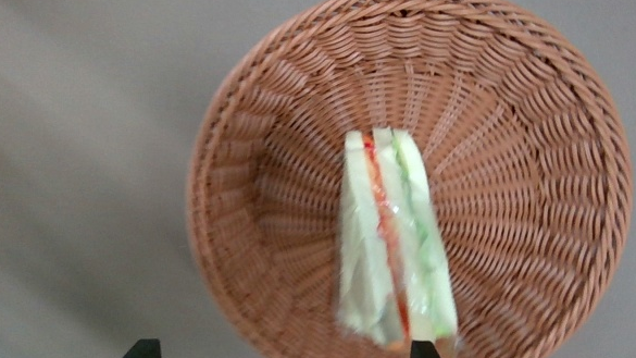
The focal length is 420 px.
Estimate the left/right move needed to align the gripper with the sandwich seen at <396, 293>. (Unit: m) Looks like 0.054 meters right.
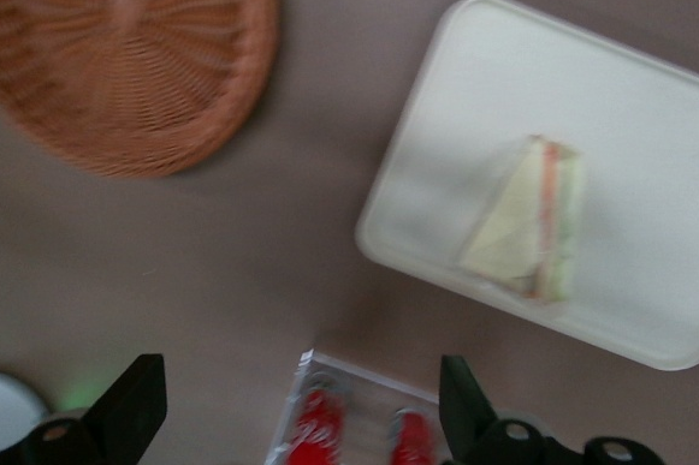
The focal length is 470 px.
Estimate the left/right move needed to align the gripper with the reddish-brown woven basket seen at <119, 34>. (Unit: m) Looks like 0.194 meters left.
